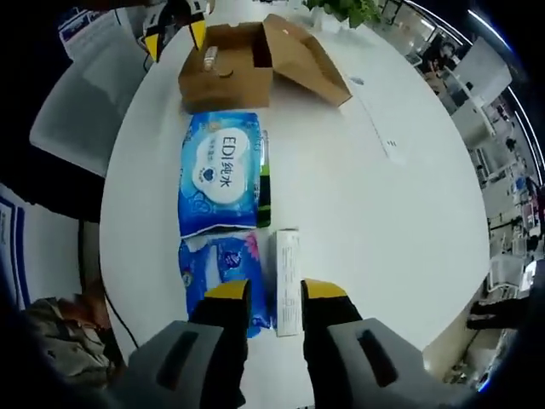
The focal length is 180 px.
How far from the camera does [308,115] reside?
30.8cm

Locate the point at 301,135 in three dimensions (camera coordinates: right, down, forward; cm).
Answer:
(4.9, -11.2, 29.1)

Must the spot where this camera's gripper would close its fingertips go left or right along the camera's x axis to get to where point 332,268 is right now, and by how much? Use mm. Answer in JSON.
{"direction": "right", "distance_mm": 72}

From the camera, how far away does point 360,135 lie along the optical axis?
12.07 inches

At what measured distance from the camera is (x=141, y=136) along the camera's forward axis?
0.881ft

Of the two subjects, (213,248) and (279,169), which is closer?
(213,248)

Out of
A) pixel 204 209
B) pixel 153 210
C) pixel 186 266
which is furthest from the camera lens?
pixel 153 210

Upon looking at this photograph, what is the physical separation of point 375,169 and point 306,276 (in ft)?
0.731

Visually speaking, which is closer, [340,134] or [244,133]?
[244,133]

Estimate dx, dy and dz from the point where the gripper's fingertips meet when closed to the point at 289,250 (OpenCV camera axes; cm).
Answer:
(0.4, -0.7, 4.6)

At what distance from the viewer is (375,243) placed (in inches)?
9.77

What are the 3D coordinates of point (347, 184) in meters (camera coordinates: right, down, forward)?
(0.120, -0.028, 0.272)

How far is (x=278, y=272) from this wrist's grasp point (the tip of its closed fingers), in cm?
4.1

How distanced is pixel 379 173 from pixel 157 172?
1.268 ft

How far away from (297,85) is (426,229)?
41.1cm

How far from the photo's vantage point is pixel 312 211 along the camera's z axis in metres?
0.254

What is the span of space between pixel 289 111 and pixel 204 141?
16.9cm

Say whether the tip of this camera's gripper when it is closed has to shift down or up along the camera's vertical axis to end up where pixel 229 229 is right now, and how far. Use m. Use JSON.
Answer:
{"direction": "up", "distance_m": 0.023}

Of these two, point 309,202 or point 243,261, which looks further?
point 309,202

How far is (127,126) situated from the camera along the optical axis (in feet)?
0.901

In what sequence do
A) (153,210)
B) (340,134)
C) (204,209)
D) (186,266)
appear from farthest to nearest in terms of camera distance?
(340,134) > (153,210) > (204,209) > (186,266)

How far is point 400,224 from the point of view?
0.261m

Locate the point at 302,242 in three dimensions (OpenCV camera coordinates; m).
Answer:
(0.040, 0.056, 0.241)

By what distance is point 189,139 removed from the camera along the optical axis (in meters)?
0.234

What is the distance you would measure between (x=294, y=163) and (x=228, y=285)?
218mm

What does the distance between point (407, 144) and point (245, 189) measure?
0.383m

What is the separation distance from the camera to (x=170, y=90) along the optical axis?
30.9 centimetres
